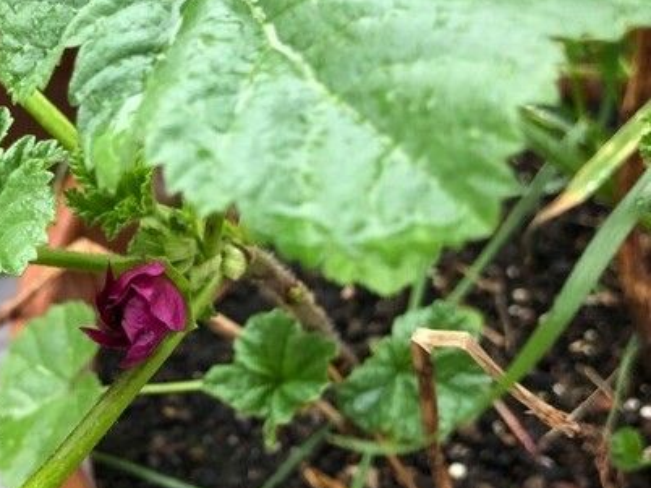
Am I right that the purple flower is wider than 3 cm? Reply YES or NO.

NO

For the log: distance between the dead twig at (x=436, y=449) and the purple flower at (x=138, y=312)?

9 cm

